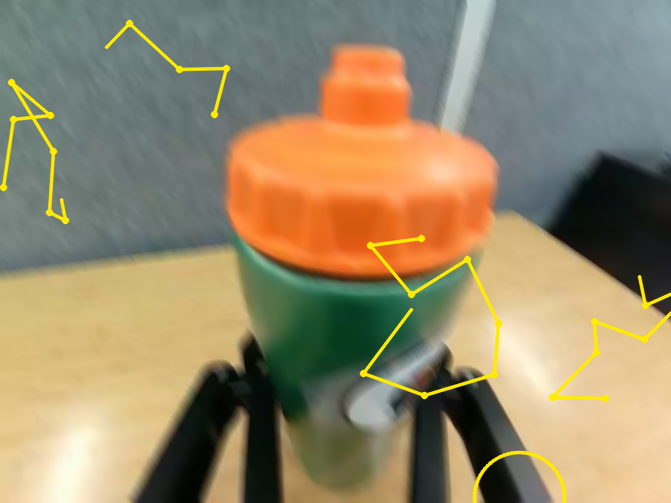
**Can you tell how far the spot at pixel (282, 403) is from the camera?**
Approximately 10.1 cm

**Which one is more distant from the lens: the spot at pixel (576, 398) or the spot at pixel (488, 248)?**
The spot at pixel (488, 248)

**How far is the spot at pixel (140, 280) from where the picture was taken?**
Approximately 30.9 cm

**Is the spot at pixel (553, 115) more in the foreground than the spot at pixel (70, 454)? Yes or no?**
No

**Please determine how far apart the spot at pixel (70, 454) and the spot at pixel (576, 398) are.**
Approximately 40.4 cm

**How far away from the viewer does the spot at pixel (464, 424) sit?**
Approximately 11.4 cm

